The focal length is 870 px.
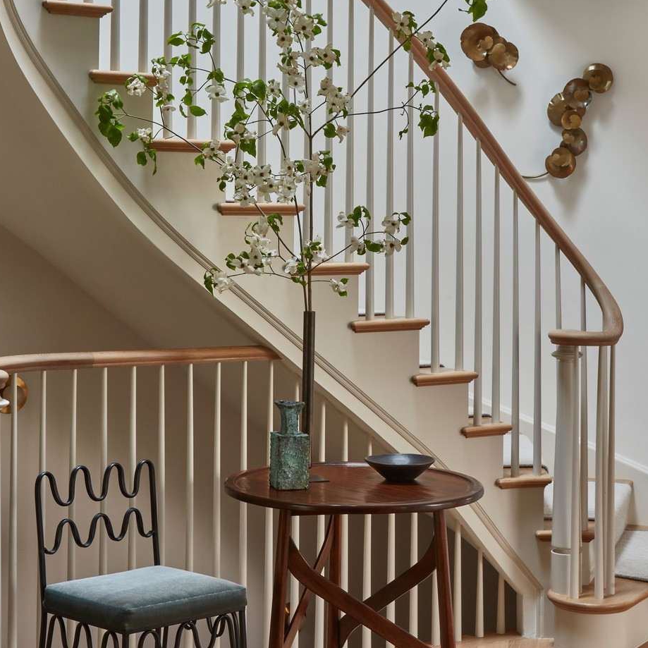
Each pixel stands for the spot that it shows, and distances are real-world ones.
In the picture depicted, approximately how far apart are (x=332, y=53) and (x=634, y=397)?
2.51 meters

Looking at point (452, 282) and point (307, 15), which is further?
point (452, 282)

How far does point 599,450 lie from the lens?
2937 millimetres

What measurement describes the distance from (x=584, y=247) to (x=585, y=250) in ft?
0.05

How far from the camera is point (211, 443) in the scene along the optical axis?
3.74m

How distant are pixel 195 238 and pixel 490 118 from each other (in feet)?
6.76

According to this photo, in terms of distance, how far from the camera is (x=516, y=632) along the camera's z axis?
127 inches

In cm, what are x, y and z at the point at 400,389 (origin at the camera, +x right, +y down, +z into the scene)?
(26, 22, 293)

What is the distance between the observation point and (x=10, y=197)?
10.2ft

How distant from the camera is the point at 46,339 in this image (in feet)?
11.7

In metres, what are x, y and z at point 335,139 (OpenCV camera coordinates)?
(0.05, -0.84, 3.97)

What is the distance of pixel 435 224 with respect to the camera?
9.53 feet

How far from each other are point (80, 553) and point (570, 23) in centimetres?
320

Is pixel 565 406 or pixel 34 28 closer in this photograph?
pixel 34 28

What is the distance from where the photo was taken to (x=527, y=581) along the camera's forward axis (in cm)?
312

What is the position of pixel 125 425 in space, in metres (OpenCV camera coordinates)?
(-0.84, 0.43, 3.65)

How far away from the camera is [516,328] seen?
9.99 ft

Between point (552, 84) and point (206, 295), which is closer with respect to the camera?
point (206, 295)

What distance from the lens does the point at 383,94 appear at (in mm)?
4118

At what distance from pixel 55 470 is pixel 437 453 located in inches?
63.5

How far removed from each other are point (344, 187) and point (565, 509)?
6.46 ft

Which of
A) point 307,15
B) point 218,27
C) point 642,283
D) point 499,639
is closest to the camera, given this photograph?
point 307,15

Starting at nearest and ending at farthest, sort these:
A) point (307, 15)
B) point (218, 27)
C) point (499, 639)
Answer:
point (307, 15) → point (218, 27) → point (499, 639)
